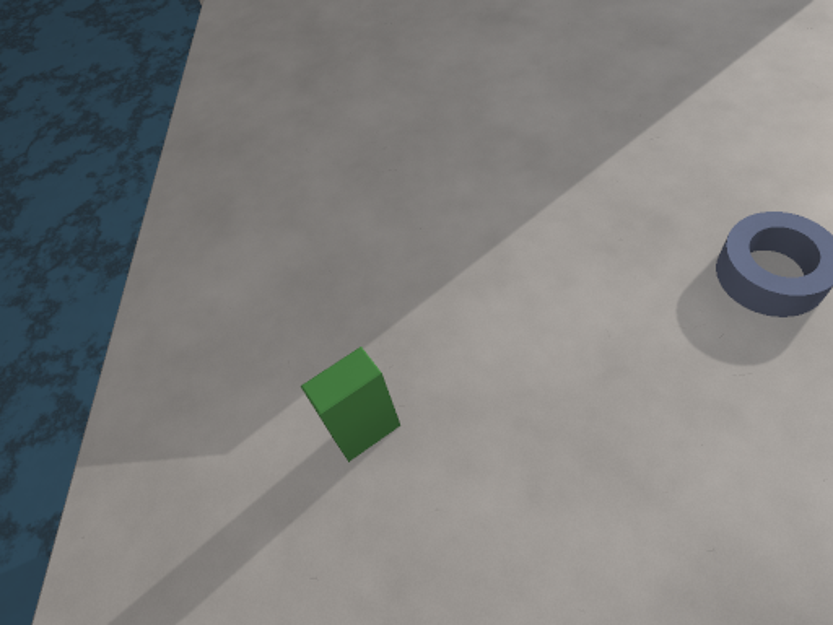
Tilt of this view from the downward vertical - 34 deg
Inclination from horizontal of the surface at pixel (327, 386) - 0 deg
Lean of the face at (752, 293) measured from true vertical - 1 deg
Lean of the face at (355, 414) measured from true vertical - 0 deg
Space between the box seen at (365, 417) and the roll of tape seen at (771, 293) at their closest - 18.1 cm
